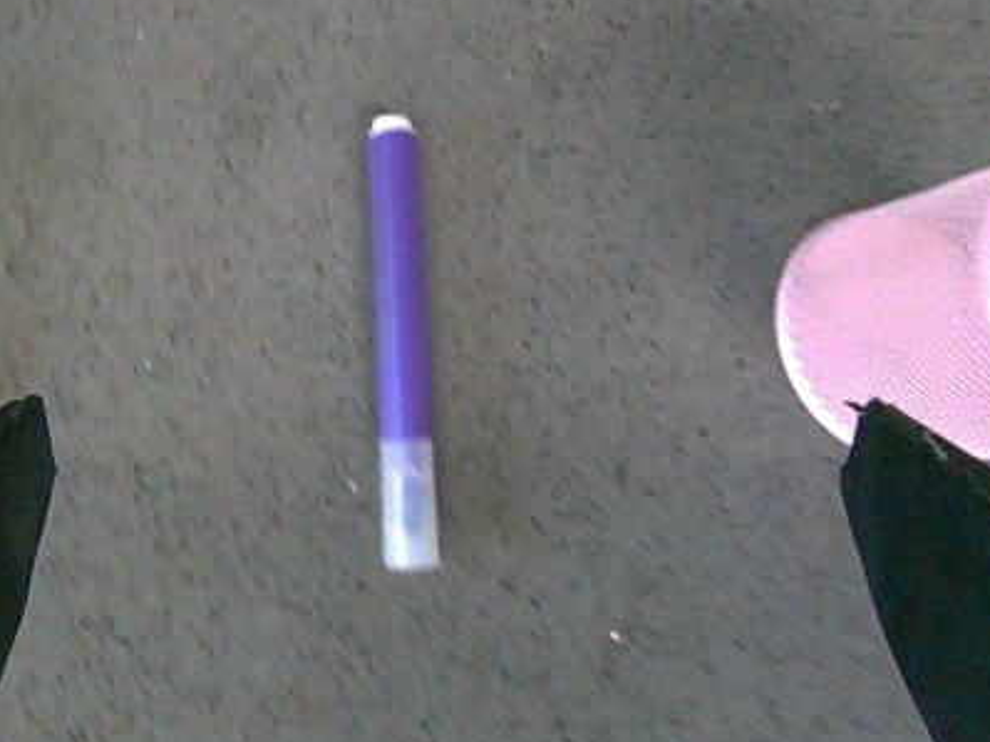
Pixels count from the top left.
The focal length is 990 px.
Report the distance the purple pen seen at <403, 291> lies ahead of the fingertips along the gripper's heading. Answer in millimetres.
165 mm in the pointing direction.

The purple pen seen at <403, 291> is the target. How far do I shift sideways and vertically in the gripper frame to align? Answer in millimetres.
Shift 6 mm to the right and 90 mm down.

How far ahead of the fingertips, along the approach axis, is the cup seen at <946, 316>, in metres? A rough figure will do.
Approximately 0.12 m.

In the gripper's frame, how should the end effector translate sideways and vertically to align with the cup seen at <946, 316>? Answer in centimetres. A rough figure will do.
To center the cup seen at <946, 316> on the tool axis, the gripper moves 14 cm to the right and 7 cm down.

